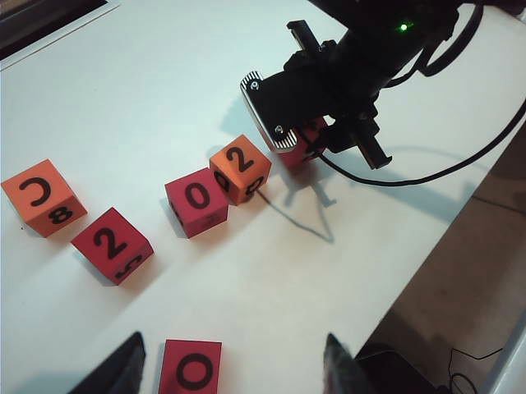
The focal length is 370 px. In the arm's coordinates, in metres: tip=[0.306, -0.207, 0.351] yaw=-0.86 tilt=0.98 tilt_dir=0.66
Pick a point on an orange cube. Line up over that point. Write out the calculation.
Orange cube: at (48, 205)
Spot straight below the gripper: (234, 378)
Gap right in the picture ≈ -0.193 m
Gap up in the picture ≈ 0.147 m
Picture right, in the arm's axes = (cos(yaw), sin(yaw)) = (cos(-0.86), sin(-0.86)) = (0.652, -0.758)
Picture up, in the arm's axes = (-sin(yaw), cos(yaw)) = (0.758, 0.652)
Move = gap right × picture right + gap up × picture up = -0.193 × (0.652, -0.758) + 0.147 × (0.758, 0.652) = (-0.014, 0.242) m
Target = tip + move = (0.306, -0.207) + (-0.014, 0.242) = (0.292, 0.035) m
Length of the move = √((-0.014)² + 0.242²) = 0.242 m
Lined up before moving (within 0.02 m)? 0.242 ≥ 0.02, so no
